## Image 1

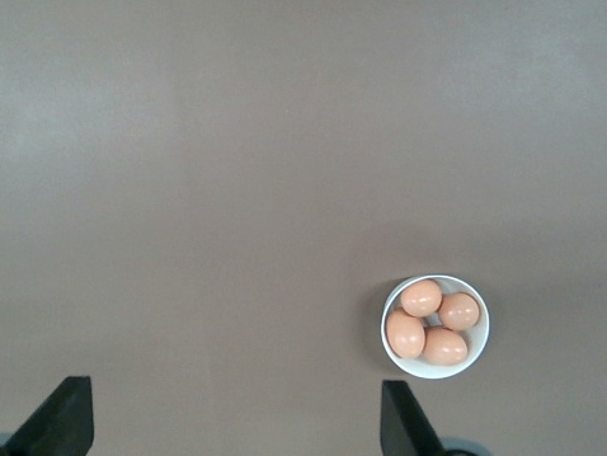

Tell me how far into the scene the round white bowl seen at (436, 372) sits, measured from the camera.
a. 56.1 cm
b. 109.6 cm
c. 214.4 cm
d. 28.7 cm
a.
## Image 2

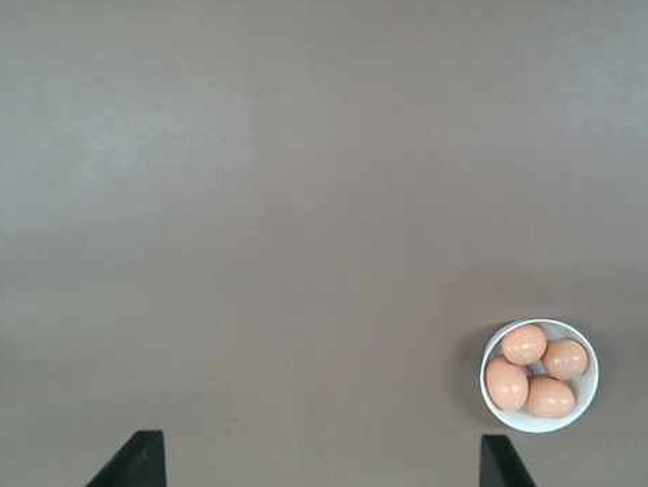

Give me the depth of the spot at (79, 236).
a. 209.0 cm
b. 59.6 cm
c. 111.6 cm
b.
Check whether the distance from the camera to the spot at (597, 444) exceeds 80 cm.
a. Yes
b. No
b.
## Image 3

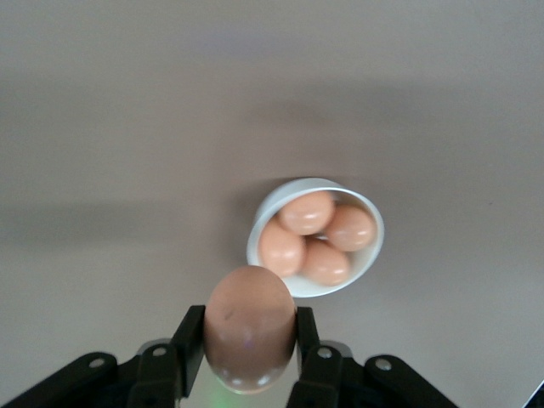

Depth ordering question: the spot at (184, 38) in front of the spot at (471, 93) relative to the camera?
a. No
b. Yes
b.
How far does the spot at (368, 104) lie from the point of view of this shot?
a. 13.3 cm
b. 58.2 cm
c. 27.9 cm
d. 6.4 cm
c.
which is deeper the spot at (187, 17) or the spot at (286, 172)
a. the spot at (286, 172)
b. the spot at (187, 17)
a.
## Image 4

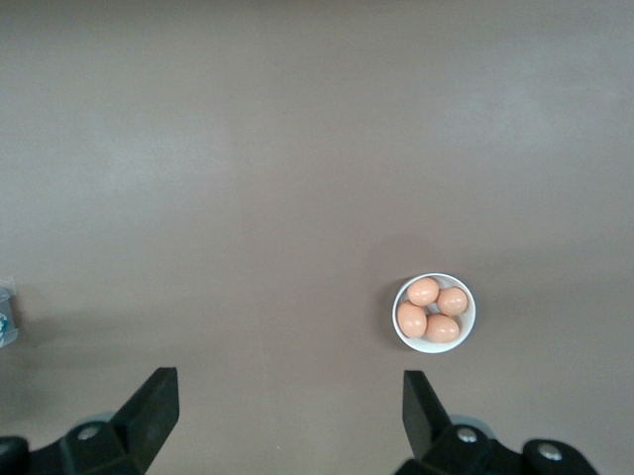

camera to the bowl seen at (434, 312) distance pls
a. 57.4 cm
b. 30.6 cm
a.
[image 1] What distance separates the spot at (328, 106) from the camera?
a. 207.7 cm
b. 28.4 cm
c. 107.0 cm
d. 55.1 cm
d.
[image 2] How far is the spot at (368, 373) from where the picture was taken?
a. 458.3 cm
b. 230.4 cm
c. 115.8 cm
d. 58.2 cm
d.
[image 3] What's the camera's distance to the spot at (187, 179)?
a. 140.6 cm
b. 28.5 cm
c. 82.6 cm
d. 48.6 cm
b.
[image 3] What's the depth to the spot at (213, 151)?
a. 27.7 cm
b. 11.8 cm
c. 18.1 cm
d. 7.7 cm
a.
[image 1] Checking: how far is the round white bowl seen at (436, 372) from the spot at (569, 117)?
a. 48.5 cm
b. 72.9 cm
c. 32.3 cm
c.
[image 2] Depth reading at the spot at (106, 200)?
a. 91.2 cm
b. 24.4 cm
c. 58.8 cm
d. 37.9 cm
c.
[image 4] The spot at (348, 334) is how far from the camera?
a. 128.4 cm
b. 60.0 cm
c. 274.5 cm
b.
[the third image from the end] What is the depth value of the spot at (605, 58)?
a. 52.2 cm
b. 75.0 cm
a.
